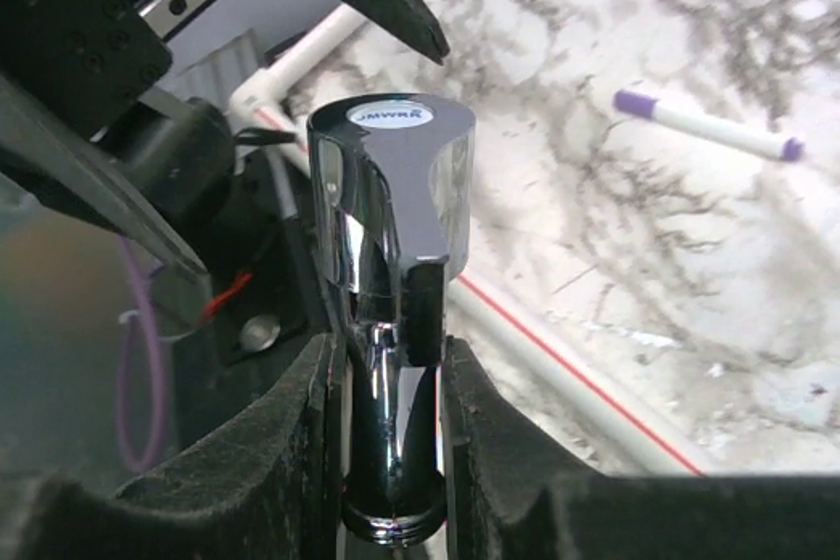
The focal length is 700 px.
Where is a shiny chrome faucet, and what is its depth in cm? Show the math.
Position in the image: (387, 139)
Opposite edges: (371, 539), (392, 93)
Apparent size = sqrt((392 - 371)**2 + (539 - 93)**2) = 446 px
Actual size ~ 8.0 cm
Depth = focal length * actual size / apparent size = 700 * 8.0 / 446 = 12.6 cm
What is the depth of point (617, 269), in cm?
41.0
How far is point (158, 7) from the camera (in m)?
0.207
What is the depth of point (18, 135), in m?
0.157
